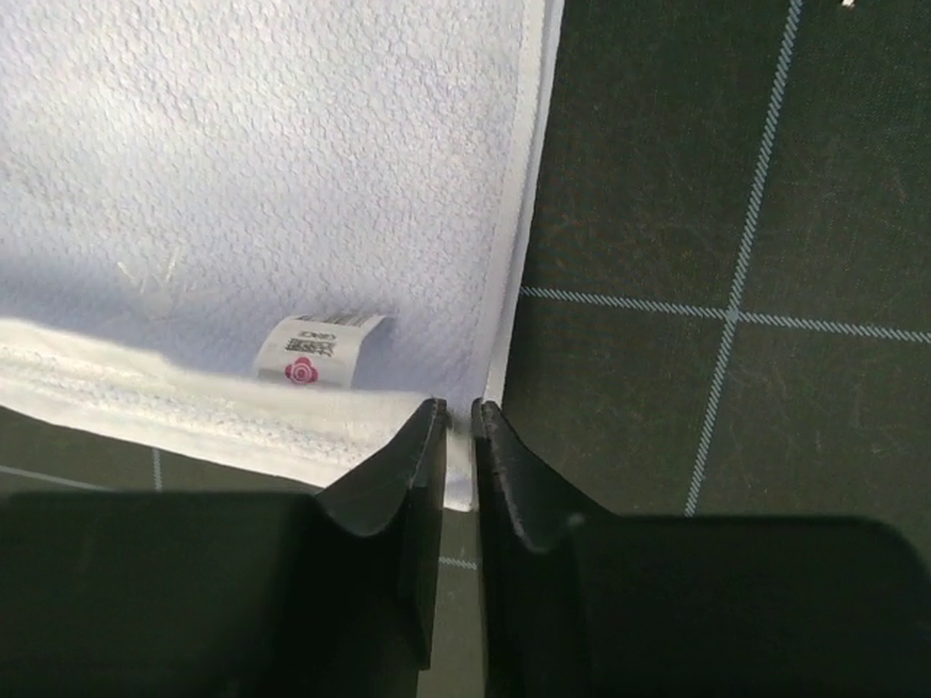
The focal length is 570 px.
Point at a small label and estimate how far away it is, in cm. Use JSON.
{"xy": [312, 349], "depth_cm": 18.3}
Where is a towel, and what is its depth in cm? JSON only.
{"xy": [224, 167], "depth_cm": 19.9}
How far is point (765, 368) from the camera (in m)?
0.18
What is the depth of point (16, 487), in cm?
26.0
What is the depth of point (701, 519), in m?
0.03
